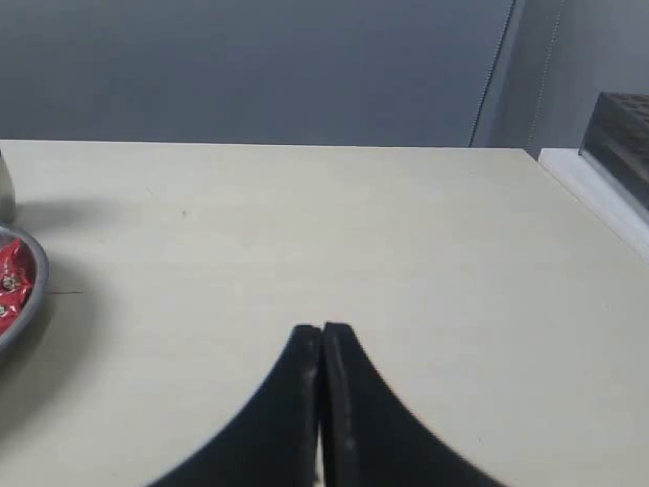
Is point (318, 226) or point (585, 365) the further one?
point (318, 226)

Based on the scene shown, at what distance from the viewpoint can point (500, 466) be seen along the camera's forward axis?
31.0cm

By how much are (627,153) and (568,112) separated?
28.7 cm

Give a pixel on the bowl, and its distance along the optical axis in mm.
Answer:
(16, 329), 327 mm

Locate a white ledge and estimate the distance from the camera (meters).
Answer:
(608,204), 0.572 meters

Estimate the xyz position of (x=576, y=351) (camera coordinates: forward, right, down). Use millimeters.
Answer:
(392, 189, 81)

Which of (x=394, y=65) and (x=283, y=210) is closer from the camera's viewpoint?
(x=283, y=210)

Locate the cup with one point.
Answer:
[1,187]

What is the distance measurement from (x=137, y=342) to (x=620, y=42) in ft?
2.515

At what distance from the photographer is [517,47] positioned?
2.920 feet

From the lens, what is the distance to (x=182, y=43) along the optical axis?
32.35 inches

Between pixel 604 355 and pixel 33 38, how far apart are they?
870mm

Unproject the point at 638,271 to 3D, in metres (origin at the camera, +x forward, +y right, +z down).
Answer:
(0.484, 0.292, 0.026)

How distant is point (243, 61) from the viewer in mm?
849

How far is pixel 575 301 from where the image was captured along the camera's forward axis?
0.441 m

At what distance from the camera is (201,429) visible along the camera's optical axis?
319 millimetres

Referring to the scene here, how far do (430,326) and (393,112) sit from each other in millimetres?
613

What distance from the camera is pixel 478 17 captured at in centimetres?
85.9

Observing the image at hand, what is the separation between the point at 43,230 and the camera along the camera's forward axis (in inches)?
18.92

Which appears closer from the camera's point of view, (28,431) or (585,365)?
(28,431)
